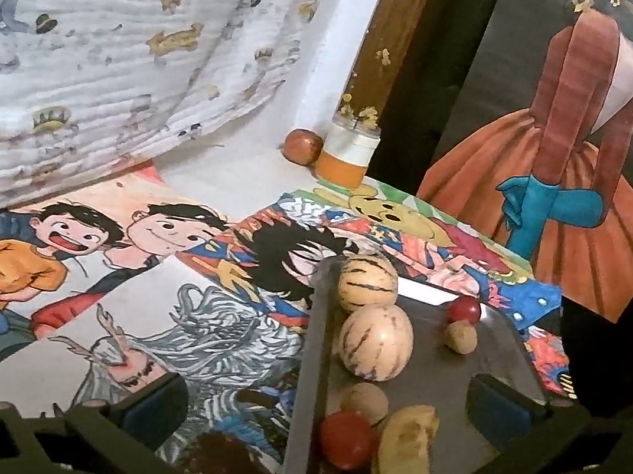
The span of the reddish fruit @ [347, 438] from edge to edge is 3.0cm.
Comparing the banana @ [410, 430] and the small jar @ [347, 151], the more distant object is the small jar.
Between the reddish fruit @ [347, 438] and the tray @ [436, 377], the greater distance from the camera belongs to the tray.
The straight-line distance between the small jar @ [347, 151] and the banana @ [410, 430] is 51.3cm.
